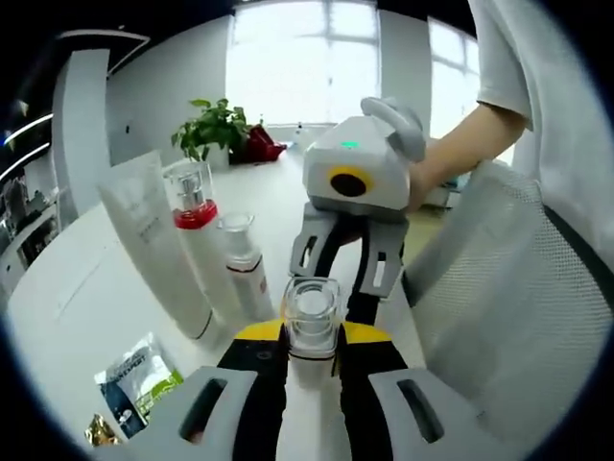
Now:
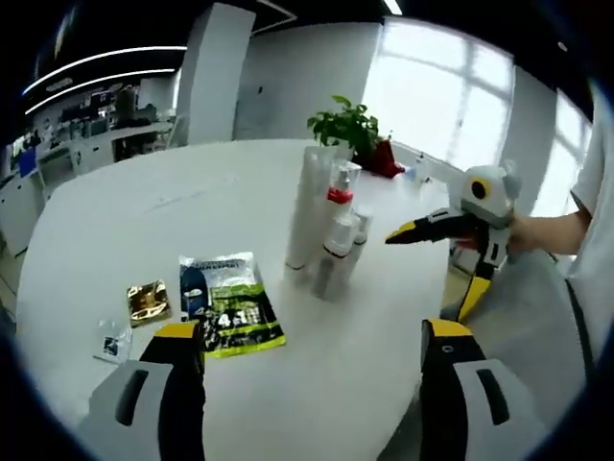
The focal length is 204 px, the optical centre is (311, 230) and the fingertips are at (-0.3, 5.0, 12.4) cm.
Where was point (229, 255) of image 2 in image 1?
[133, 348]
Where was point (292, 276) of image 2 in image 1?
[201, 342]
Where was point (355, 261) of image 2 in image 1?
[262, 278]
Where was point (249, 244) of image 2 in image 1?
[150, 318]
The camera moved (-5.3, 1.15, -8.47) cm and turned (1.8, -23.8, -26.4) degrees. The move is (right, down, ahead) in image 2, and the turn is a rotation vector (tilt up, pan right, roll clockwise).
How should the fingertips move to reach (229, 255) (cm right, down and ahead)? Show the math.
Same point in image 1: (133, 348)
Lens distortion: too large to triangulate
Estimated depth ≈ 30.4 cm
Right of the camera ≈ -13.0 cm
Down from the camera ≈ 4.0 cm
From the fingertips = (right, down, depth) - fingertips = (-13.0, 4.0, 30.4) - (-0.3, 5.0, 12.4) = (-12.7, -1.0, 18.0) cm
If I closed now, would that point be between the fingertips? no
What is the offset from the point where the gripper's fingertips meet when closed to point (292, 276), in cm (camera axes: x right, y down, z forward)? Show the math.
Same point in image 1: (201, 342)
Lens distortion: too large to triangulate
Estimated depth ≈ 27.9 cm
Right of the camera = (x - centre x) × depth / focal length = (292 - 311) × 27.9 / 204 = -2.6 cm
Down from the camera = (y - centre y) × depth / focal length = (276 - 230) × 27.9 / 204 = 6.3 cm
From the fingertips = (right, down, depth) - fingertips = (-2.6, 6.3, 27.9) - (-0.3, 5.0, 12.4) = (-2.3, 1.3, 15.5) cm
If I closed now, would that point be between the fingertips? no
